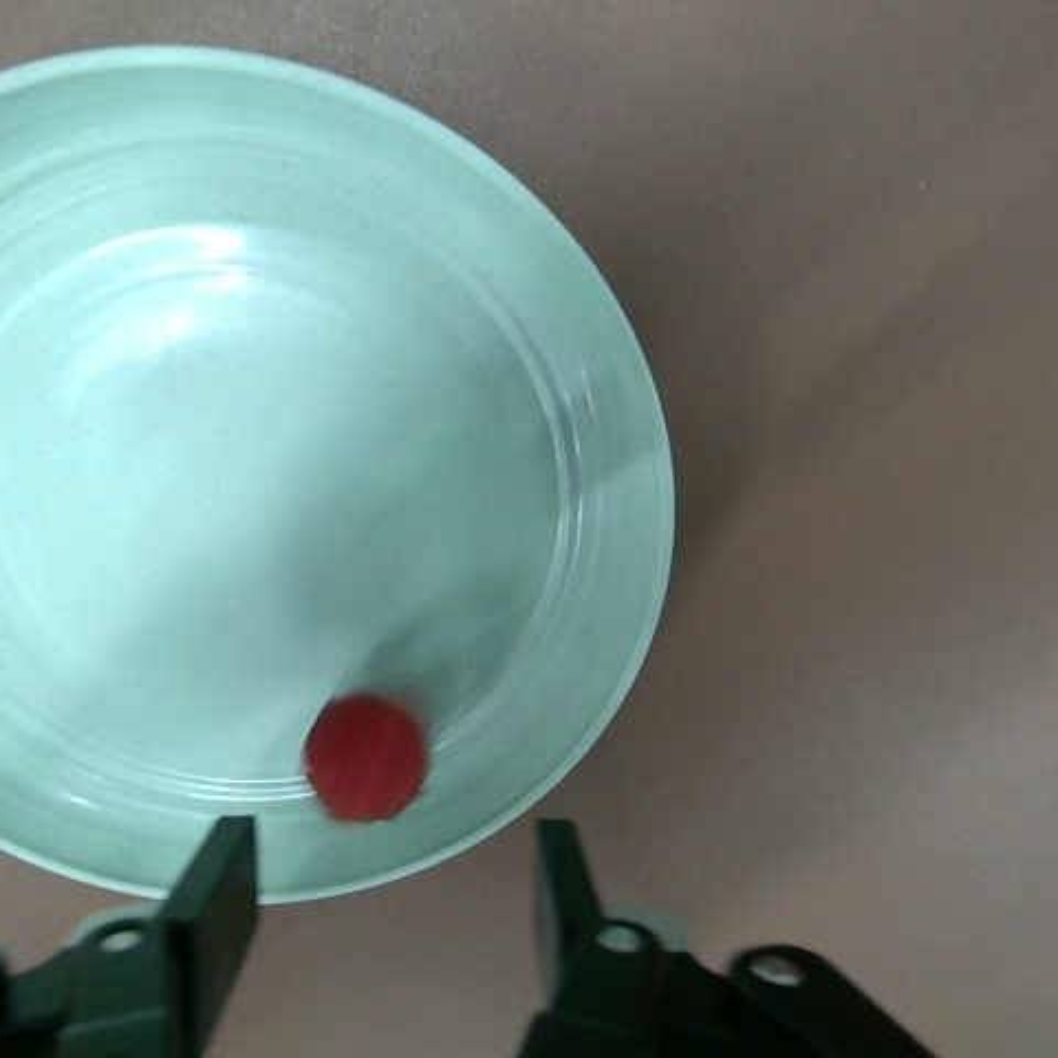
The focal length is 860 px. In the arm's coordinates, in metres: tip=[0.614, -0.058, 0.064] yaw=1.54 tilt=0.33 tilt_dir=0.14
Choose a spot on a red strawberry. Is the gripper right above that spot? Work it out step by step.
Red strawberry: at (364, 750)
Spot straight below the gripper: (392, 691)
Error right in the image ~ -0.007 m
Error up in the image ~ -0.009 m
Image right, in the arm's axes = (cos(yaw), sin(yaw)) = (cos(1.54), sin(1.54)) = (0.031, 1.000)
Image up, in the arm's axes = (-sin(yaw), cos(yaw)) = (-1.000, 0.031)
Move = error right * image right + error up * image up = -0.007 * (0.031, 1.000) + (-0.009) * (-1.000, 0.031) = (0.009, -0.007) m
Target = tip + move = (0.614, -0.058) + (0.009, -0.007) = (0.623, -0.065) m
Length of the move = sqrt(0.009**2 + (-0.007)**2) = 0.011 m
Lined up (within 0.02 m)? 0.011 < 0.02, so yes
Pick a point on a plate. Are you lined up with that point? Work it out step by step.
Plate: at (188, 406)
Spot straight below the gripper: (392, 691)
Error right in the image ~ -0.042 m
Error up in the image ~ 0.074 m
Image right, in the arm's axes = (cos(yaw), sin(yaw)) = (cos(1.54), sin(1.54)) = (0.031, 1.000)
Image up, in the arm's axes = (-sin(yaw), cos(yaw)) = (-1.000, 0.031)
Move = error right * image right + error up * image up = -0.042 * (0.031, 1.000) + 0.074 * (-1.000, 0.031) = (-0.075, -0.040) m
Target = tip + move = (0.614, -0.058) + (-0.075, -0.040) = (0.539, -0.098) m
Length of the move = sqrt((-0.075)**2 + (-0.040)**2) = 0.085 m
Lined up (within 0.02 m)? 0.085 >= 0.02, so no
